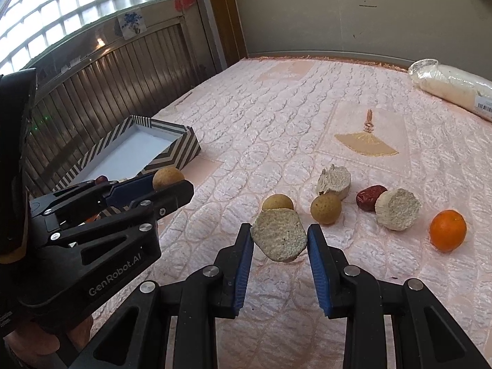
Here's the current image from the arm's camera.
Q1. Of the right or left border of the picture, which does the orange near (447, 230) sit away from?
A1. left

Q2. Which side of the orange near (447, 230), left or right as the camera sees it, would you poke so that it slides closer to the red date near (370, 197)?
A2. right

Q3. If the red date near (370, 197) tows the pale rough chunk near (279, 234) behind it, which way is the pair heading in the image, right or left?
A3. right

